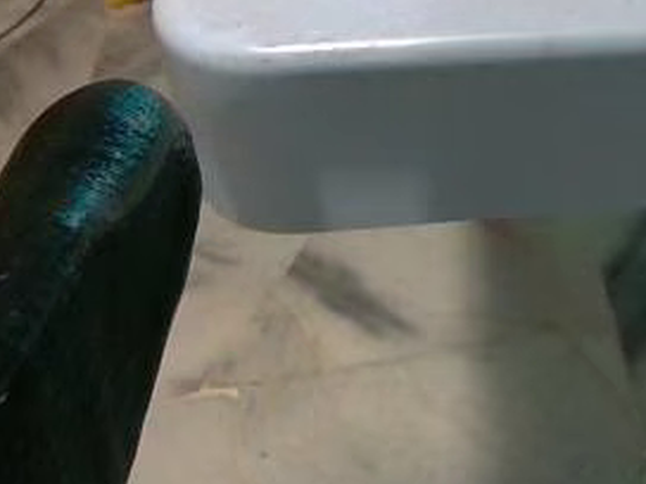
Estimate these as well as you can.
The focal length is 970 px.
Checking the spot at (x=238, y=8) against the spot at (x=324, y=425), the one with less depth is the spot at (x=238, y=8).
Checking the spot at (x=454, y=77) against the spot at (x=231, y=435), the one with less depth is the spot at (x=454, y=77).
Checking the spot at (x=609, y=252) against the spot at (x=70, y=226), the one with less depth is the spot at (x=70, y=226).
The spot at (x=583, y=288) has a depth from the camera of 1005 millimetres.
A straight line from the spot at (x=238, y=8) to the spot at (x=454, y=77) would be 41 millimetres long.
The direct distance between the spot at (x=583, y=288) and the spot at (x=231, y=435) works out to 387 millimetres.
